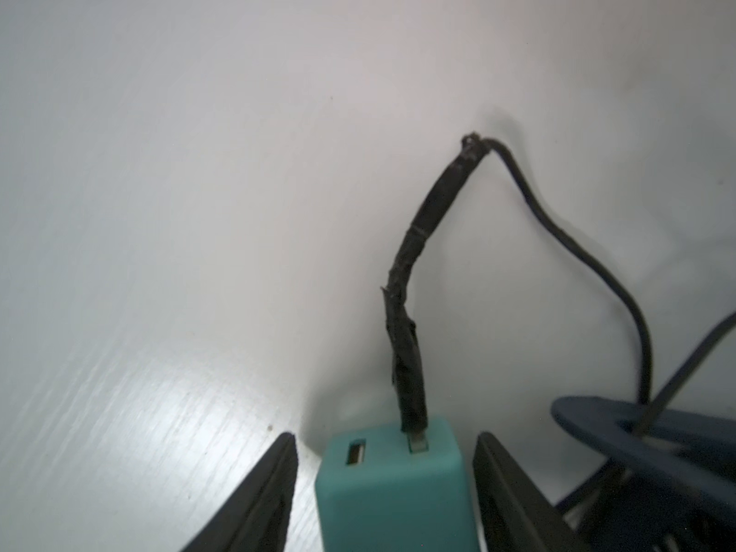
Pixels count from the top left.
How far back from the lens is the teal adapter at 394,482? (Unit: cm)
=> I'd say 8.1 cm.
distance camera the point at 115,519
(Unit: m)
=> 0.110 m.
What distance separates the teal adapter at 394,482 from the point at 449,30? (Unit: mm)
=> Looks like 125 mm.
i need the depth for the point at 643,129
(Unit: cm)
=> 9.5 cm, roughly.
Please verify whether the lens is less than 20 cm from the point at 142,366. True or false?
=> True.
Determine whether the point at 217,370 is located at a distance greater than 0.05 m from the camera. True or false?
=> True.
